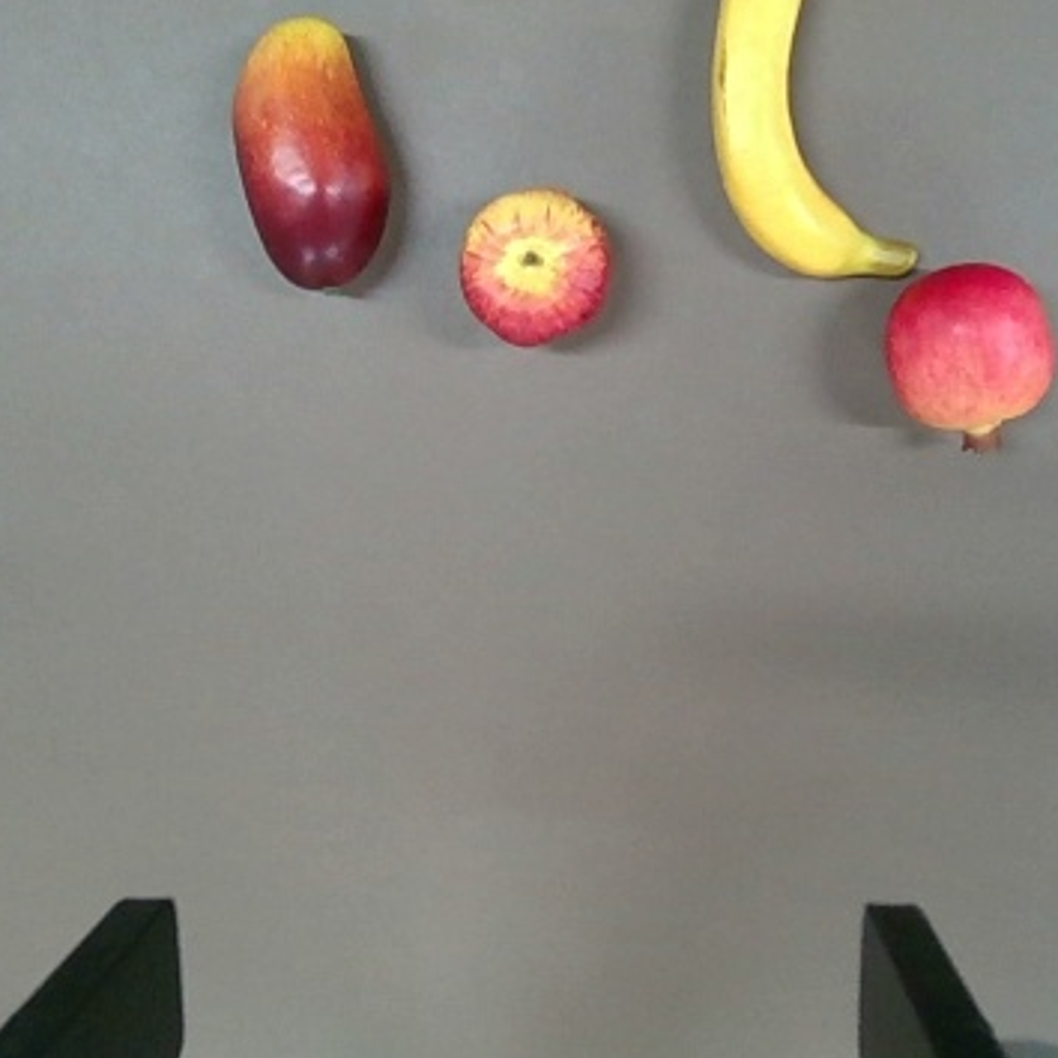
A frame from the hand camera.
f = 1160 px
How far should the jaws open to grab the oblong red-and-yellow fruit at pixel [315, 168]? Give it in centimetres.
6.4 centimetres

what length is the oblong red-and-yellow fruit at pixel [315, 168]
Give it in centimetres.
11.6 centimetres

